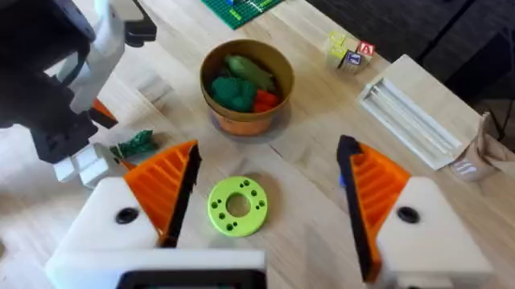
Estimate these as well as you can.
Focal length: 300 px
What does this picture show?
It shows my orange and white gripper fingers over a light wooden table holding a green ring, a round container of colourful items and other small objects.
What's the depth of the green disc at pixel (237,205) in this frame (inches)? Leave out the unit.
18.0
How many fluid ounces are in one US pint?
16 fluid ounces
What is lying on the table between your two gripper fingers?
A green ring with small holes
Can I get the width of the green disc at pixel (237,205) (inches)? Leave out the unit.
3.5
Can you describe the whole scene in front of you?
I'm looking down at a light wood-grain tabletop, with my orange and white gripper fingers in the foreground. On the table are a green ring with small holes, a round container with green and red items inside, a few small lettered cubes and a pale rectangular object on the right. Another dark and white robotic device reaches in from the upper left.
